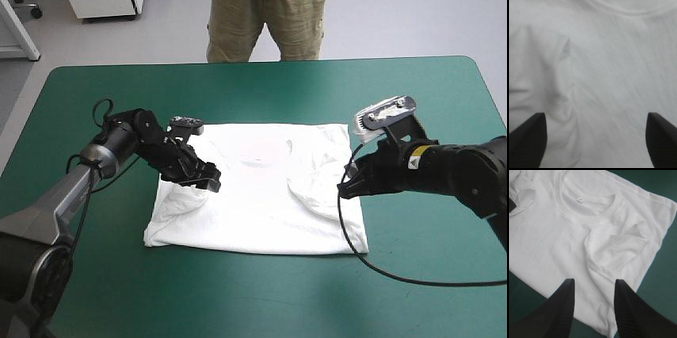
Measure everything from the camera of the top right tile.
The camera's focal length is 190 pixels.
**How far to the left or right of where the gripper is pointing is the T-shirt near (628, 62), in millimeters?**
31 mm right

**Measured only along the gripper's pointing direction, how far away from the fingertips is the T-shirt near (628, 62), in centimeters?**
7.9 cm

